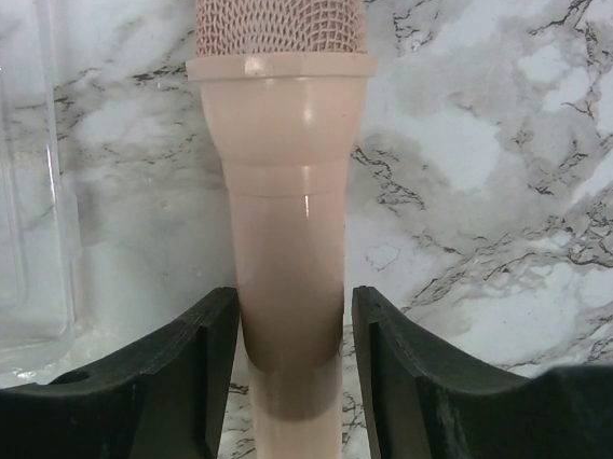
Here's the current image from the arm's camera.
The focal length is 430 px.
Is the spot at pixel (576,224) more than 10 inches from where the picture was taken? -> nope
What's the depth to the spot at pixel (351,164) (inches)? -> The depth is 6.2 inches.
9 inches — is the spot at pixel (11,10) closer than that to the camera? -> yep
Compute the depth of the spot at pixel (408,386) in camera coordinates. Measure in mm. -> The depth is 67 millimeters.
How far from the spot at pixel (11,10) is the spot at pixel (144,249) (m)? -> Roughly 0.075 meters.
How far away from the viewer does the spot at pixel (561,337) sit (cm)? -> 22.3 centimeters, roughly.
